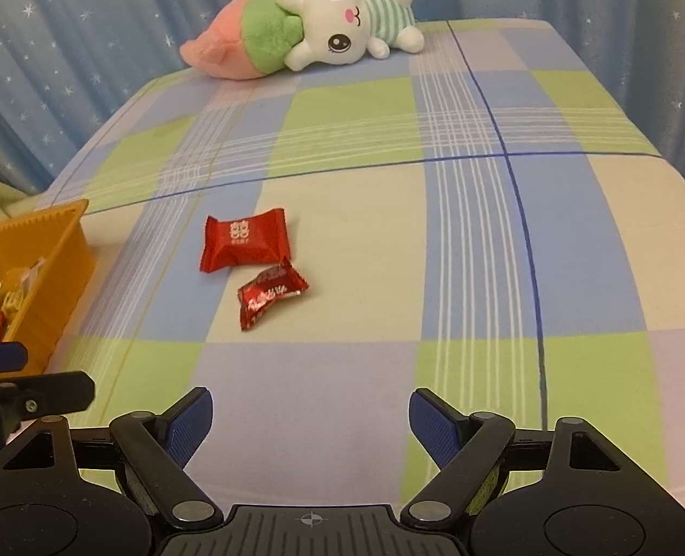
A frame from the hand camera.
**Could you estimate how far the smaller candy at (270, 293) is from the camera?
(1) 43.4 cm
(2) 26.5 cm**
(2) 26.5 cm

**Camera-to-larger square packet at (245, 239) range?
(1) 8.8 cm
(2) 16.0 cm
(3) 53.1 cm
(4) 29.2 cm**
(4) 29.2 cm

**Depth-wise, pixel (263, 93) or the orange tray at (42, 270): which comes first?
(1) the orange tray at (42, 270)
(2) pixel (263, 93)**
(1) the orange tray at (42, 270)

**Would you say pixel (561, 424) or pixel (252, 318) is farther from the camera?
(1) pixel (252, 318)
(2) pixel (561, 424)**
(1) pixel (252, 318)

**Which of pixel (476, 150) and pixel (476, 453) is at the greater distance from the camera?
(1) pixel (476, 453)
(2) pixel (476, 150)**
(2) pixel (476, 150)

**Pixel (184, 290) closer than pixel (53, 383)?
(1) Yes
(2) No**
(2) No

